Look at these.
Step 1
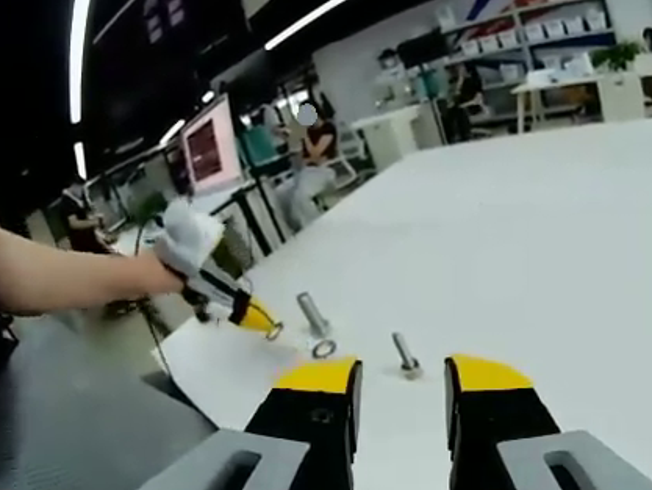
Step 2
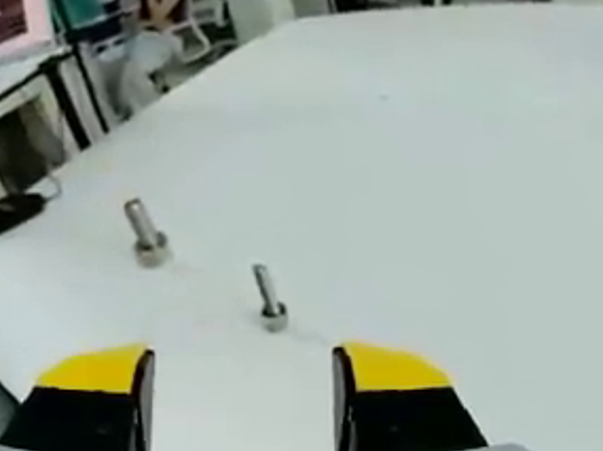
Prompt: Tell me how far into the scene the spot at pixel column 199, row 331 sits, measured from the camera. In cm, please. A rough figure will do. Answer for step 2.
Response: 35

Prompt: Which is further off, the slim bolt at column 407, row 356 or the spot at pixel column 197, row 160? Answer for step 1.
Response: spot at pixel column 197, row 160

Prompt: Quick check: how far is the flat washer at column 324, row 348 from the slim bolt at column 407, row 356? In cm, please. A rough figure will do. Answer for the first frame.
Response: 15

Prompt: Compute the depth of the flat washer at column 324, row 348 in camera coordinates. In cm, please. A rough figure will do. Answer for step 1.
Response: 43

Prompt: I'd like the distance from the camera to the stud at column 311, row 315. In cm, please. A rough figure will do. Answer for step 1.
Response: 44

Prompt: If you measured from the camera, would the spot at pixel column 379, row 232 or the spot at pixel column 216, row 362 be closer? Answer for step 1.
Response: spot at pixel column 216, row 362

